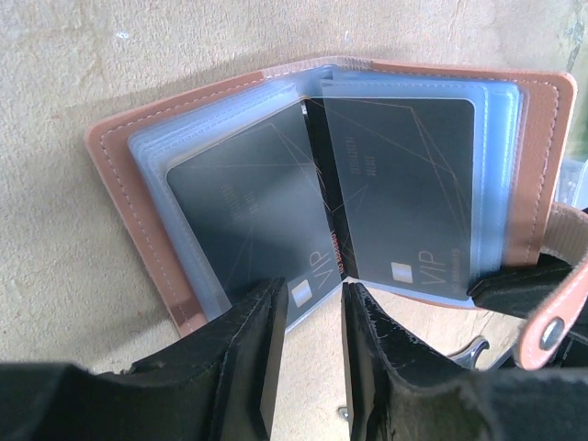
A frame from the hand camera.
the spot at (530, 410) distance from viewpoint (millimeters): 29
the spot at (220, 366) depth (from camera) (millimeters): 73
viewer distance to the spot at (545, 203) (millimeters): 112
3D dist the spot at (545, 203) to the spot at (45, 40) (millimeters): 144
estimated depth of the spot at (45, 40) (millimeters): 106
camera range gap the spot at (332, 286) over the spot at (426, 83) (millimeters): 63
the spot at (356, 102) depth (millimeters): 128
